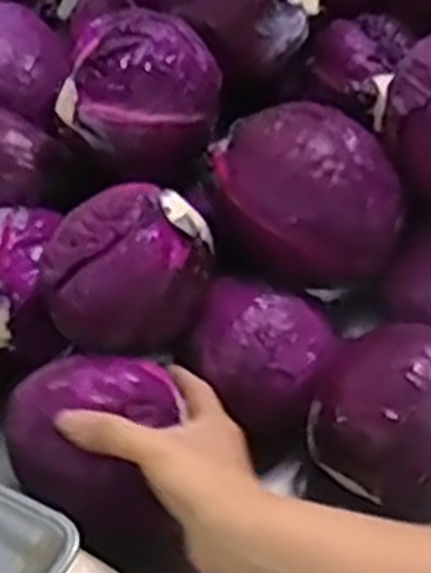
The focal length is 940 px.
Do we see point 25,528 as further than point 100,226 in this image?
No

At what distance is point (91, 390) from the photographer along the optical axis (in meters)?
0.496

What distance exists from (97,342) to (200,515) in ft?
0.393

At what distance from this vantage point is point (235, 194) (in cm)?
55.9

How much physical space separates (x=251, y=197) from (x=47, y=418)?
17.7 centimetres

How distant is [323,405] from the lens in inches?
21.59

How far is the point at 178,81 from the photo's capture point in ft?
1.878

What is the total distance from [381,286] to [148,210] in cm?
17.0

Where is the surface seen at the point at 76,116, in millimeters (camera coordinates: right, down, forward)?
(-85, -104, 583)

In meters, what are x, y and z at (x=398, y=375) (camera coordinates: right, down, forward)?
(0.102, 0.050, 0.525)

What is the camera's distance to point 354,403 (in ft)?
1.755

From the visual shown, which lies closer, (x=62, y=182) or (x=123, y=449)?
(x=123, y=449)

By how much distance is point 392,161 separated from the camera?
1.881 feet

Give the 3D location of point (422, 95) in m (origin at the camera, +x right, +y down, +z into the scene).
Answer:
(0.121, -0.111, 0.554)

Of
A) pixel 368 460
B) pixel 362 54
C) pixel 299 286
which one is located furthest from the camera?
pixel 362 54

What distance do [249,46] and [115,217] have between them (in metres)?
0.172

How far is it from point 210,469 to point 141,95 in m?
0.238

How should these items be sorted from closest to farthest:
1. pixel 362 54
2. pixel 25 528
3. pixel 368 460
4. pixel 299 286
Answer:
pixel 25 528 → pixel 368 460 → pixel 299 286 → pixel 362 54

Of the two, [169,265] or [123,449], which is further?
[169,265]

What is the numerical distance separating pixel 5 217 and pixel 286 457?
0.778 feet

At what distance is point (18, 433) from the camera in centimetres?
49.7

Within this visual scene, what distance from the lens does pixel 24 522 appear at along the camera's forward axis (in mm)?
443

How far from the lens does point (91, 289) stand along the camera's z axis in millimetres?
513
